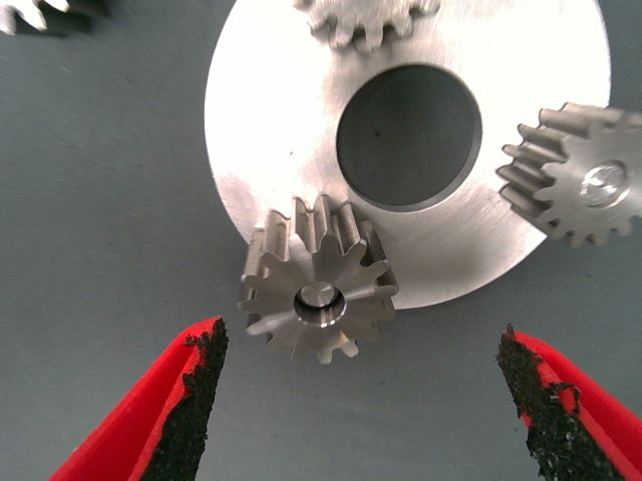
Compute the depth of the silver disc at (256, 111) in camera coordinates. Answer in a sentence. Seen from the camera, the silver disc at (256, 111) lies at a depth of 128 millimetres.
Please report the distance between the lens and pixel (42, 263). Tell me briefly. The camera depth at pixel (42, 263) is 155 millimetres.
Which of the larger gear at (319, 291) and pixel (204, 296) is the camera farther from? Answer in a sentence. Looking at the larger gear at (319, 291) and pixel (204, 296), the one further back is pixel (204, 296).
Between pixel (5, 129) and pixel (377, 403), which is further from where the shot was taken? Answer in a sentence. Looking at pixel (377, 403) and pixel (5, 129), the one further back is pixel (377, 403).
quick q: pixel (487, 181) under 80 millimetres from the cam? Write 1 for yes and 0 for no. 0
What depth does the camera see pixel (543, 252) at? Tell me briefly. The z-distance from the camera to pixel (543, 252) is 167 millimetres.
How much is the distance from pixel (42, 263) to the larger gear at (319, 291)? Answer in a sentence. From pixel (42, 263) to the larger gear at (319, 291) it is 115 millimetres.
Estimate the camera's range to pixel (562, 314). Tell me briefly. Along the camera's viewing axis, pixel (562, 314) is 184 millimetres out.
